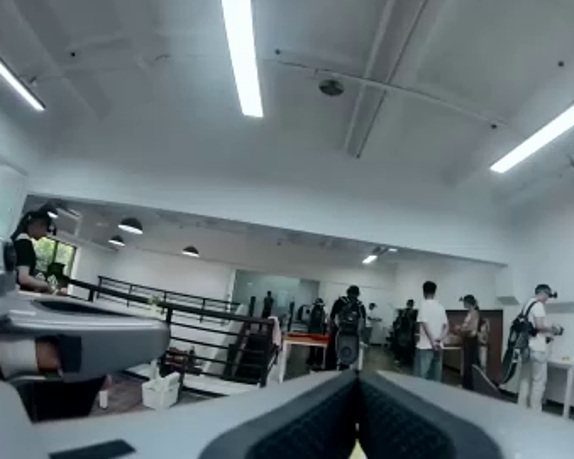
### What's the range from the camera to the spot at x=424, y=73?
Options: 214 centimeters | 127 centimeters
214 centimeters

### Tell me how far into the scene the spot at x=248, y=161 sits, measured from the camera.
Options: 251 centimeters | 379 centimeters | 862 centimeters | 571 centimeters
379 centimeters

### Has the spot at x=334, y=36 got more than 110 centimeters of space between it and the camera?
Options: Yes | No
Yes

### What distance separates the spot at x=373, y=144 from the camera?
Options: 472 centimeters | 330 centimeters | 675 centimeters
330 centimeters

